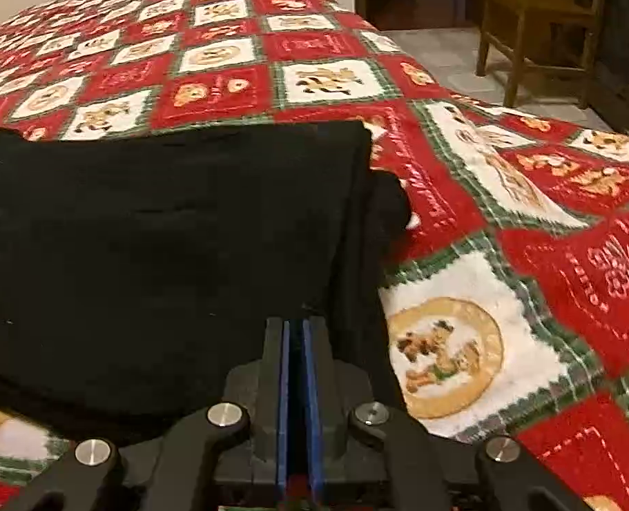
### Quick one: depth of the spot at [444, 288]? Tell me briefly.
The distance between the lens and the spot at [444, 288] is 17.3 cm.

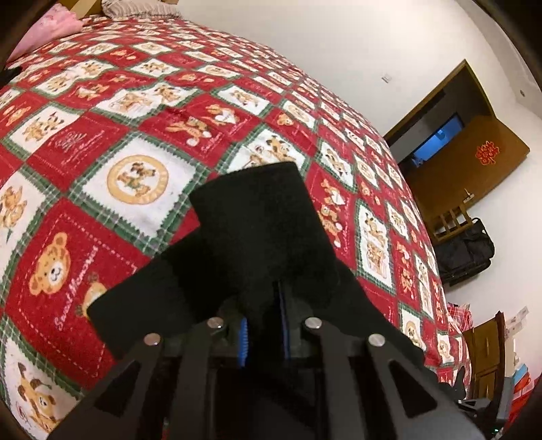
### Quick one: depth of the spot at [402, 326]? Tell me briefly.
The distance between the lens and the spot at [402, 326] is 22.4 cm.

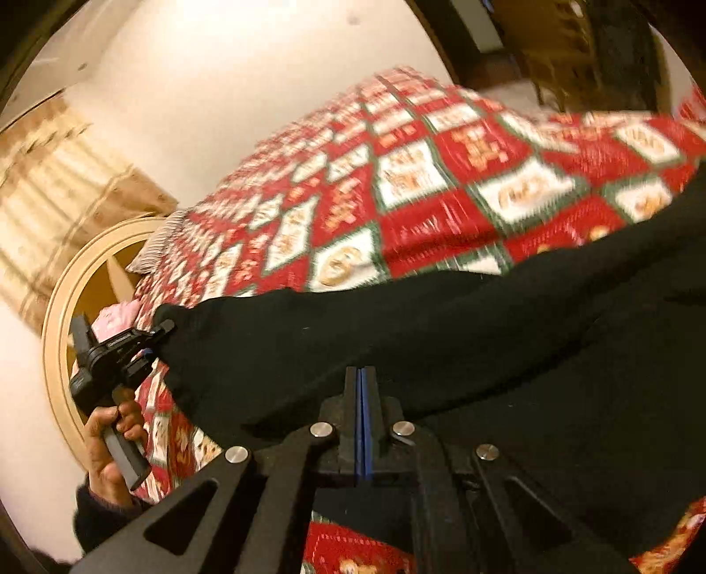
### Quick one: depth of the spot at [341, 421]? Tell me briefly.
The distance between the lens and the spot at [341, 421] is 8.6 cm.

